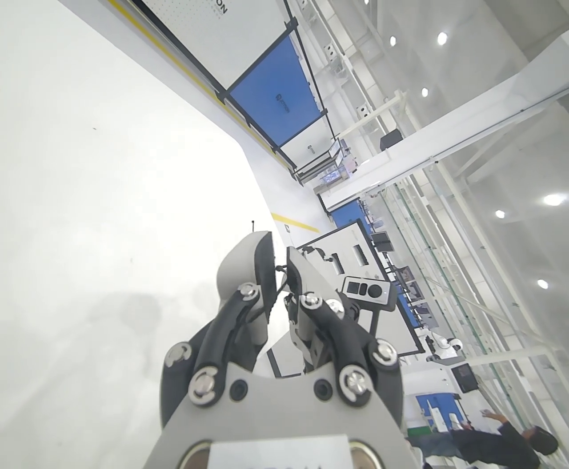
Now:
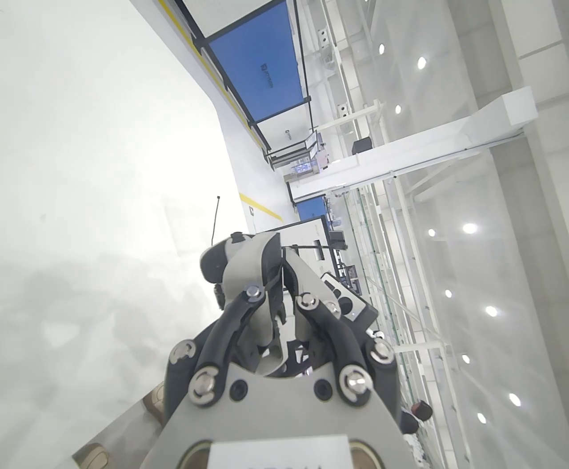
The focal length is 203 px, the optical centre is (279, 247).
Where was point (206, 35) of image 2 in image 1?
[226, 87]
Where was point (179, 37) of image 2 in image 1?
[203, 94]
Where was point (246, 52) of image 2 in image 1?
[260, 88]
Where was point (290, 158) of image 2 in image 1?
[316, 170]
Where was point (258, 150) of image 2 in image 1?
[285, 171]
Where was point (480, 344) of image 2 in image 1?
out of view
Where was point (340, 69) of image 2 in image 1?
[352, 74]
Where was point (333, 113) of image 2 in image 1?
[353, 117]
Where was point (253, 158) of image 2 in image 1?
[282, 179]
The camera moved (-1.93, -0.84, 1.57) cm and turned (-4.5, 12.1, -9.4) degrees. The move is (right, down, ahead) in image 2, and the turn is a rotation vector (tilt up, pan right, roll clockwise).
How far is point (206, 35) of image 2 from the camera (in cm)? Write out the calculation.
In image 1: (226, 87)
Lens distortion: too large to triangulate
Depth by eye ≈ 174.4 cm
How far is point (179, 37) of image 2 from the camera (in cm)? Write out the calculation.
In image 1: (203, 94)
Lens distortion: too large to triangulate
Depth by eye ≈ 155.2 cm
